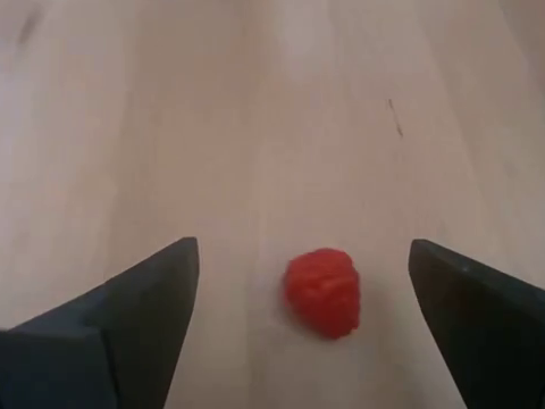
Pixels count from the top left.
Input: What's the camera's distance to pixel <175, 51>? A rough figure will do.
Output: Looking through the camera, pixel <175, 51> is about 172 mm away.
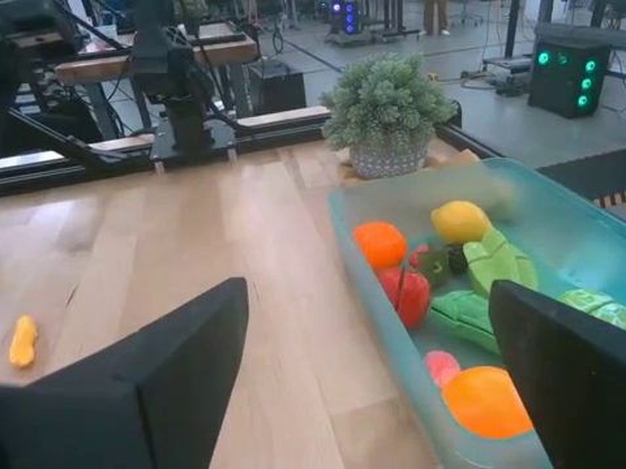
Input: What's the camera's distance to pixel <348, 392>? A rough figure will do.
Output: Looking through the camera, pixel <348, 392> is about 280 mm away.
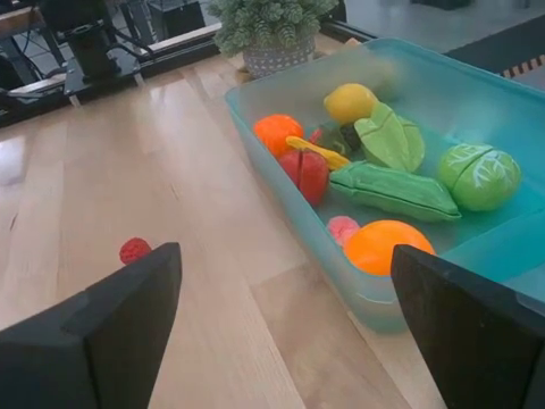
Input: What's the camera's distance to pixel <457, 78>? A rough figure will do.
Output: Looking through the camera, pixel <457, 78> is about 330 mm away.
